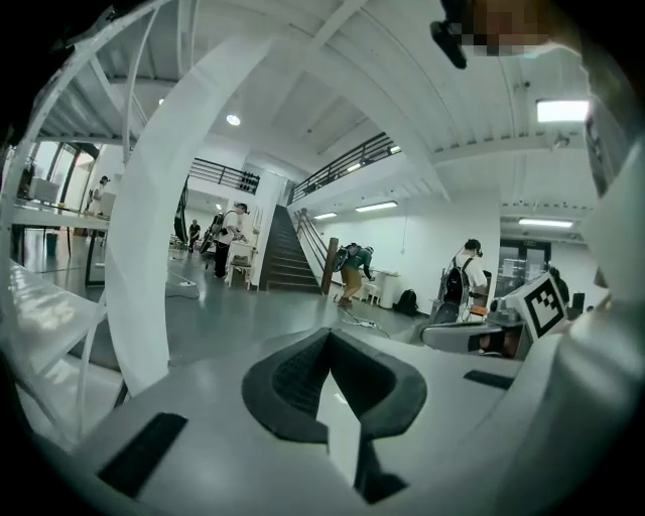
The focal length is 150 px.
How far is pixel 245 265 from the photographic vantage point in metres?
2.335

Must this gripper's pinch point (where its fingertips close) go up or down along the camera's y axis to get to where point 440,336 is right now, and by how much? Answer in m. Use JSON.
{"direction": "down", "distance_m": 0.044}

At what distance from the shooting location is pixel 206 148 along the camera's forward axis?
14.698ft

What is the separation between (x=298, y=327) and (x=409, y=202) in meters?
3.491

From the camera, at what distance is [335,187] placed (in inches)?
143.68

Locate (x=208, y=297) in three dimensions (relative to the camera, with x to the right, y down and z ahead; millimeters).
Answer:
(-1470, 515, 1590)

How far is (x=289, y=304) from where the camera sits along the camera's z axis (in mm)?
2148

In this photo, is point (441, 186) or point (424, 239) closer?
point (441, 186)

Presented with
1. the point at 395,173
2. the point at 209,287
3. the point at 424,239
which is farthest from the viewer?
the point at 424,239

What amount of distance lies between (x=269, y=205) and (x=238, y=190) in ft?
14.099

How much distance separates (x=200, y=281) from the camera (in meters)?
2.071

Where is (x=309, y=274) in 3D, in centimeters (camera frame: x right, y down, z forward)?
(-38.3, 43.2, 360.9)

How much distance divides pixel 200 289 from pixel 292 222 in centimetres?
427.8

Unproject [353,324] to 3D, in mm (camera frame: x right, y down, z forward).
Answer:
(353, 872, 1855)

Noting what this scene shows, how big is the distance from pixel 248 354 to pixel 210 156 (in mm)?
7402

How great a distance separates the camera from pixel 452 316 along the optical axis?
1410 millimetres

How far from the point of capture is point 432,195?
9.080 ft

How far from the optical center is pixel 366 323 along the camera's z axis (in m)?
1.949

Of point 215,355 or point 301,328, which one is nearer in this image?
point 215,355

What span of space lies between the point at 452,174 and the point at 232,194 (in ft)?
22.560

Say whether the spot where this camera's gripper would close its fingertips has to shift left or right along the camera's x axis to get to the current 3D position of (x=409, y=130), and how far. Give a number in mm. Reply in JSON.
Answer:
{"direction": "right", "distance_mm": 974}

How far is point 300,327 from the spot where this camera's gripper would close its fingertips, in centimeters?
159.7

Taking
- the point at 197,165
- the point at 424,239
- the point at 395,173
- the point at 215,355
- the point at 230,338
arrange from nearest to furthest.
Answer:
the point at 215,355, the point at 230,338, the point at 395,173, the point at 424,239, the point at 197,165

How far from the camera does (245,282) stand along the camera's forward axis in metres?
2.674

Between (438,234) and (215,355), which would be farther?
(438,234)

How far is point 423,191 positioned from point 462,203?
825 millimetres

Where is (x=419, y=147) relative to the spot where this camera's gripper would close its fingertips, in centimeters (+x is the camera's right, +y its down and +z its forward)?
(116.7, -142.3, 137.6)
